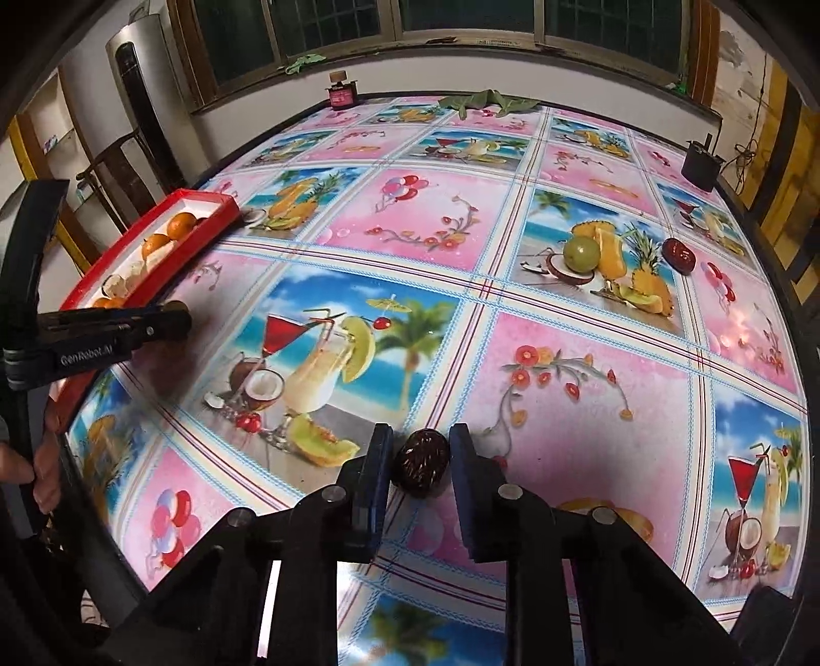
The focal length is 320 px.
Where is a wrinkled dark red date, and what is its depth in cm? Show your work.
Position in the image: (422, 469)
Opposite edges: (406, 492), (437, 430)
Size in the image = √((437 − 406)² + (492 − 430)²) = 69 px
True size ≈ 2.7 cm
Distance = focal length × true size / size in the image = 320 × 2.7 / 69 = 12.5 cm
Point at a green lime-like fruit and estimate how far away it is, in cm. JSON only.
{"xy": [582, 254], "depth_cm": 16.9}
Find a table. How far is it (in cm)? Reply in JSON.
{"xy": [564, 390], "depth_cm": 14.1}
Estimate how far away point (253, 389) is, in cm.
15.6
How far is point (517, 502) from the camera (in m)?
0.071
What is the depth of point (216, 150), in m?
1.450
